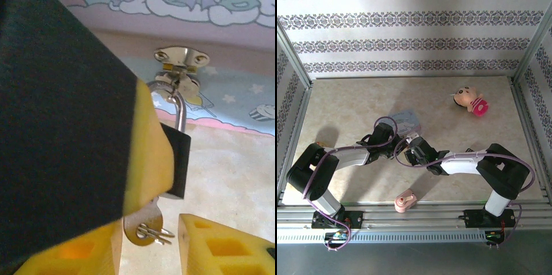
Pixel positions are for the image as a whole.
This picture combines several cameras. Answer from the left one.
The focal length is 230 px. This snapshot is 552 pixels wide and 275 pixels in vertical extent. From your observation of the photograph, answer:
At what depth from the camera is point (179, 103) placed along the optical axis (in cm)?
10.8

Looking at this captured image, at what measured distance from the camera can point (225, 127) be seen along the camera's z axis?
0.143 metres

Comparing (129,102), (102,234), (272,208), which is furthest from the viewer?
(272,208)

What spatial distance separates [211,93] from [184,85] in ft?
0.051

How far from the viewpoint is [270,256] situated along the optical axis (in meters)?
0.058

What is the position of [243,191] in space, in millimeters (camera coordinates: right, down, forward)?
(63, 32, 130)

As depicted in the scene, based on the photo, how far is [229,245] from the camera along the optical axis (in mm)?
70

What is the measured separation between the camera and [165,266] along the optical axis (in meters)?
0.120

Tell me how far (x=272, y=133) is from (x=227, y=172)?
0.124 ft

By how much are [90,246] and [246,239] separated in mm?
49

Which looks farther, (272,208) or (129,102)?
(272,208)

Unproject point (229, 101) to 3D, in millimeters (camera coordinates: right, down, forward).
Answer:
(50, -19, 119)

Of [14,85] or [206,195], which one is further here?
[206,195]

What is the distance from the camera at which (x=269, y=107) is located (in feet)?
0.377

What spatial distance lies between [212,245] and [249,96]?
0.076 metres

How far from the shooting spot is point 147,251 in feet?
0.408

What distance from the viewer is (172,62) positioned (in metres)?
0.103
